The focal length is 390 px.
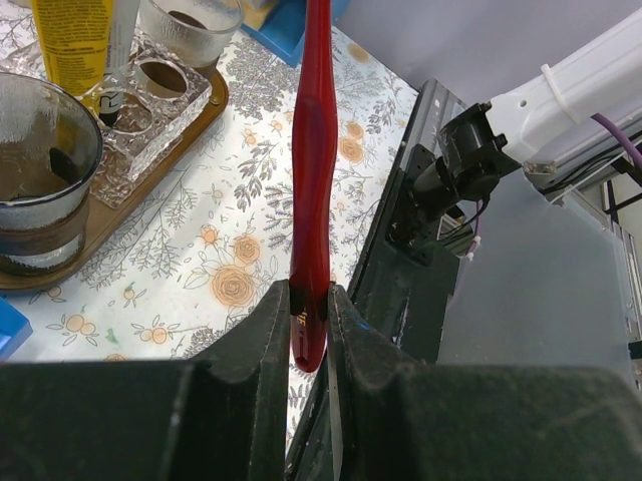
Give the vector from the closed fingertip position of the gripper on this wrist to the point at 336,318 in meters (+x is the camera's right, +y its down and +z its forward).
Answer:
(0.008, 0.001, -0.046)

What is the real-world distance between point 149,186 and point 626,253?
3.021 ft

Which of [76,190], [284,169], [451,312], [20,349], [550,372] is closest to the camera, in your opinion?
[550,372]

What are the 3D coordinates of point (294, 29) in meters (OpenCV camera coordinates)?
(-0.026, -0.304, 0.552)

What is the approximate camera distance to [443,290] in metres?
0.496

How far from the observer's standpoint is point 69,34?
22.5cm

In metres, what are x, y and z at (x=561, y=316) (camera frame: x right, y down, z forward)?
(0.380, 0.110, 0.597)

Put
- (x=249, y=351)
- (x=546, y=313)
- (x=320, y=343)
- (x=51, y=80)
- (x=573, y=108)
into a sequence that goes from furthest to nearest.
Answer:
(x=546, y=313), (x=573, y=108), (x=51, y=80), (x=320, y=343), (x=249, y=351)

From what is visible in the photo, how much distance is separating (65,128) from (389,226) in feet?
1.178

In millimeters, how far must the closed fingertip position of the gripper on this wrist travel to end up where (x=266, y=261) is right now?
246

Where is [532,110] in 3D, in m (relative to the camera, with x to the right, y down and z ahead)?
(0.214, -0.131, 0.381)

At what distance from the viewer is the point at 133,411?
0.031 meters

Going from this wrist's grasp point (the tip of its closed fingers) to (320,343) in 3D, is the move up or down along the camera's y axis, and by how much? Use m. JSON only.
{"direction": "down", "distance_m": 0.020}

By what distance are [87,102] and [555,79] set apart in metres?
0.399

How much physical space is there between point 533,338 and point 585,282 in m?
0.222

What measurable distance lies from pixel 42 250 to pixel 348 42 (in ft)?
1.857

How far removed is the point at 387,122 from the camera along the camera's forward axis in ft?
1.943

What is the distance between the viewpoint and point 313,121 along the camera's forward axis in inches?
4.21

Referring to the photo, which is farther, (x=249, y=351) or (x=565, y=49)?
(x=565, y=49)

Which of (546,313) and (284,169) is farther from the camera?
(546,313)

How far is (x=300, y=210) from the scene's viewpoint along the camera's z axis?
12.3 cm

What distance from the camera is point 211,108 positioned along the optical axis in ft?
1.322

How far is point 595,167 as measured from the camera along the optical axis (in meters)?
0.697

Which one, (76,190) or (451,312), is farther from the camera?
(451,312)

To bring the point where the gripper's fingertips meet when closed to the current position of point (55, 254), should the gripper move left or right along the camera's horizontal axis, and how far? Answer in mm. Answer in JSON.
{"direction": "left", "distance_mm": 165}

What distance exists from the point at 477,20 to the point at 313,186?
0.657 metres

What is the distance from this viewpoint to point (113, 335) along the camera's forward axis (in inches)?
11.83
